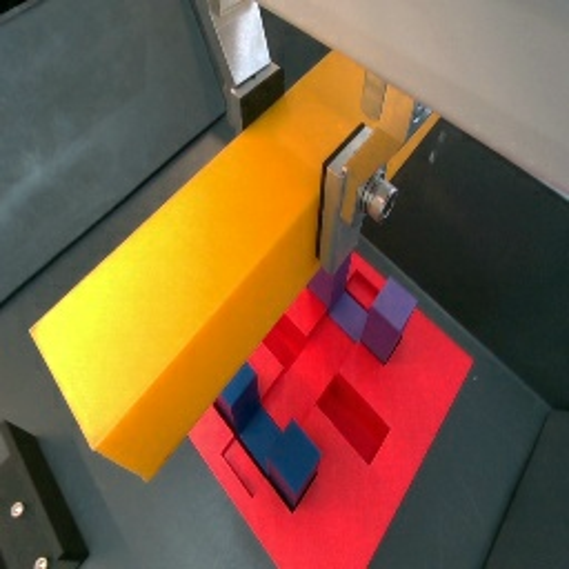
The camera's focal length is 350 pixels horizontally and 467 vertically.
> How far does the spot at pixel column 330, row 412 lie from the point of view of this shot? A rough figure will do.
37 centimetres
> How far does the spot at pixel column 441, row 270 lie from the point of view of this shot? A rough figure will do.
40 centimetres
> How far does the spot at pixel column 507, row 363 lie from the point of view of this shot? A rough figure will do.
39 centimetres
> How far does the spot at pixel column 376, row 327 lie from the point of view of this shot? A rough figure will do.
32 centimetres
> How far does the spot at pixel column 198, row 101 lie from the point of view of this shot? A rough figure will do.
55 centimetres
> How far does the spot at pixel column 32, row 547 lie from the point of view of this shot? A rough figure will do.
33 centimetres
